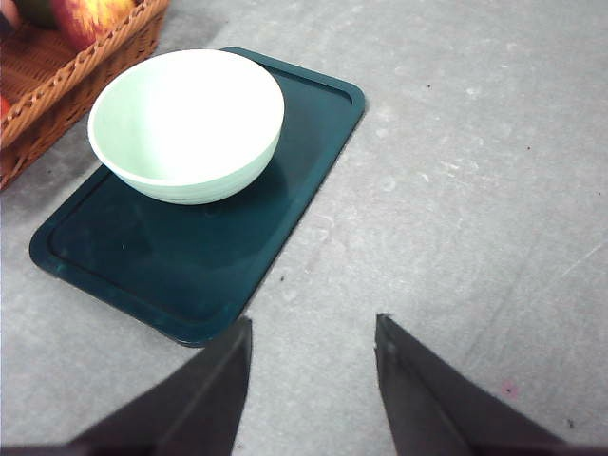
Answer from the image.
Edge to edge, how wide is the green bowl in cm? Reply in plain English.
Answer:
I'd say 12.9 centimeters.
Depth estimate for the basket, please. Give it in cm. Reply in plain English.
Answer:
About 33.5 centimeters from the camera.
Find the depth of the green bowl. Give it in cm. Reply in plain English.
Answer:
The camera is 35.0 centimeters from the green bowl.
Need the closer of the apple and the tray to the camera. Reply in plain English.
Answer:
The closer one is the tray.
